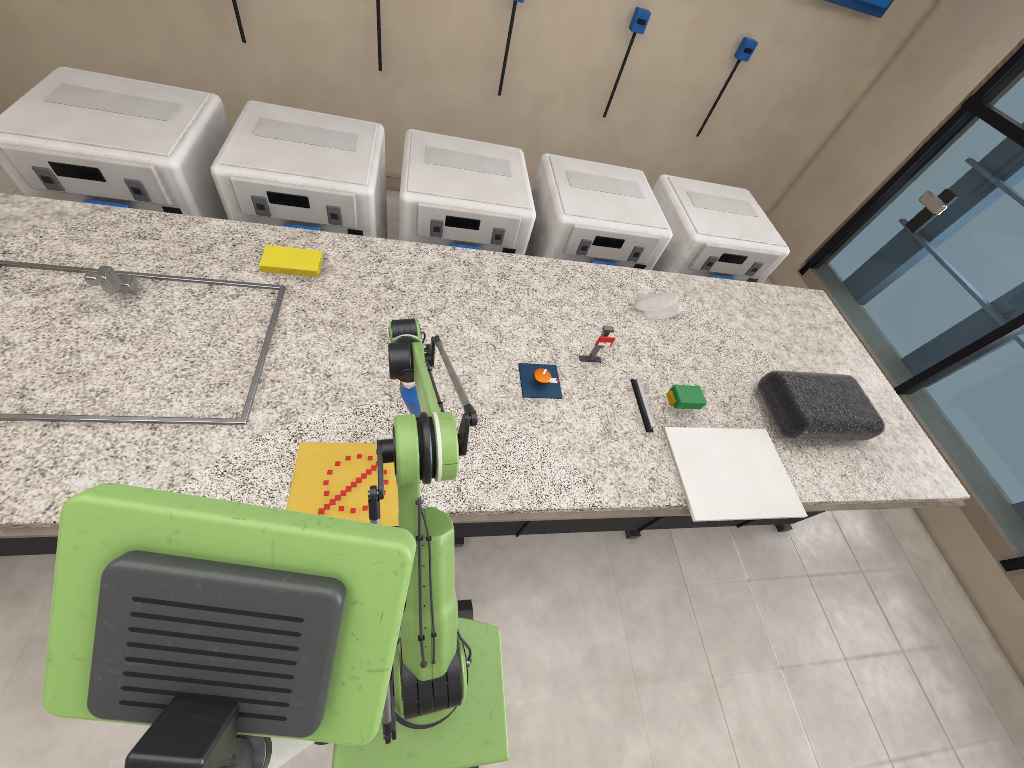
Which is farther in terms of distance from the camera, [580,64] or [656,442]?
[580,64]

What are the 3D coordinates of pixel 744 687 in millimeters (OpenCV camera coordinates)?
(1164, 1520, 2092)

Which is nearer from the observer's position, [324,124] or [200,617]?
[200,617]

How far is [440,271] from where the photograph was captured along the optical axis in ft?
6.436

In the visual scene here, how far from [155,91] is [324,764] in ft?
10.569

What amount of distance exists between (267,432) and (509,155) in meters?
2.123

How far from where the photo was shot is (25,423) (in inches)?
48.16

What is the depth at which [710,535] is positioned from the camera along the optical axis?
2520 mm

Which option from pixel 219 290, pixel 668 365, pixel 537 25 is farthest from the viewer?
pixel 537 25

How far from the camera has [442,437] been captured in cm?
67.0

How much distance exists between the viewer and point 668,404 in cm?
180.6

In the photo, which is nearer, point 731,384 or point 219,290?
point 219,290

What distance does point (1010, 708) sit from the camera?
2.325 m

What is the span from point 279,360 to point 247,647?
1.396 metres

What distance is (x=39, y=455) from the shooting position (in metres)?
1.185

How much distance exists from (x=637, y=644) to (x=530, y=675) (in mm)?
572

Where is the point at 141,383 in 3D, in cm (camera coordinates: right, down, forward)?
(-120.9, -0.2, 136.3)

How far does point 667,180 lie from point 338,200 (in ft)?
7.021

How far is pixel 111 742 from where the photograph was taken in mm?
1529

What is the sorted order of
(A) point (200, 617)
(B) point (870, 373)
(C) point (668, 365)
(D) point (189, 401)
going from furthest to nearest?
(B) point (870, 373), (C) point (668, 365), (D) point (189, 401), (A) point (200, 617)

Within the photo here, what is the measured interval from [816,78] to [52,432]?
16.474ft

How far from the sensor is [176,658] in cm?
31.0

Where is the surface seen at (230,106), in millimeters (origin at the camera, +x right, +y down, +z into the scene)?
(-2094, -2064, 3107)
